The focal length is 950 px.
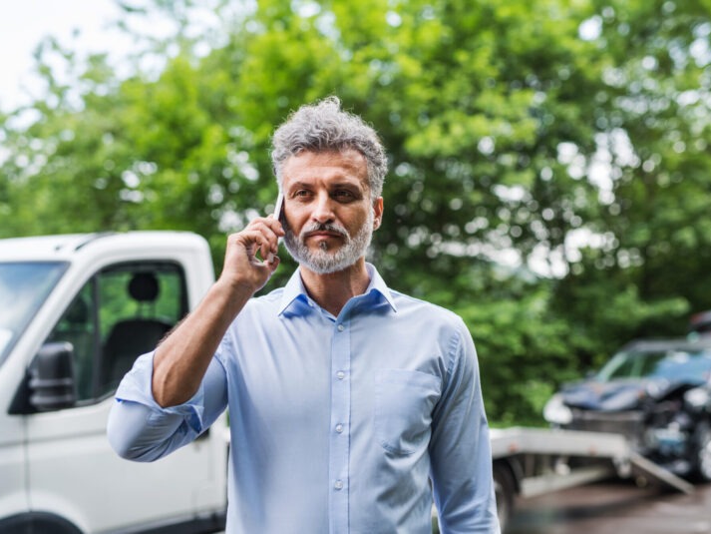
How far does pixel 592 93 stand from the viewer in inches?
705

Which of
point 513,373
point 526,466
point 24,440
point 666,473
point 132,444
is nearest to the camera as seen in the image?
point 132,444

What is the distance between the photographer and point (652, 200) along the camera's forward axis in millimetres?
20105

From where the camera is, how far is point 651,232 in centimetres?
1935

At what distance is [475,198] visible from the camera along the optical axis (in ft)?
47.9

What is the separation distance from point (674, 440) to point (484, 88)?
6609 millimetres

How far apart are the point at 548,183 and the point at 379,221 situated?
48.4 feet

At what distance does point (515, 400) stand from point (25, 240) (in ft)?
36.5

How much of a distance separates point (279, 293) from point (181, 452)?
2.85 metres

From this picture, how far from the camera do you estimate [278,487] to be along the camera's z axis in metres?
2.08

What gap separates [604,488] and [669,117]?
1036 cm

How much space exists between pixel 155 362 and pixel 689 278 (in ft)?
69.7

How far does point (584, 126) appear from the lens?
56.2ft

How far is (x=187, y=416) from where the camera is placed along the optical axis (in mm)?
2034

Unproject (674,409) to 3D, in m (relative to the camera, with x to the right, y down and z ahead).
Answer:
(3.78, 1.69, 11.13)

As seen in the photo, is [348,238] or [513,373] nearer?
[348,238]

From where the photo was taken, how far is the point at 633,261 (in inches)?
800

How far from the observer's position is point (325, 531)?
6.80ft

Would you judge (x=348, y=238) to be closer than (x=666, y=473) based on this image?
Yes

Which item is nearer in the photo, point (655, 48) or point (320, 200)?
point (320, 200)

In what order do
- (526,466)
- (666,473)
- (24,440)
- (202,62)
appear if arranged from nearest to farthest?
(24,440), (526,466), (666,473), (202,62)

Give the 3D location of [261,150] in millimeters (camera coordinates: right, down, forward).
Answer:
(-1342, -1675, 13732)

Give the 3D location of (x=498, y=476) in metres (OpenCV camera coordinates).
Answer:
(1.17, 1.71, 7.73)
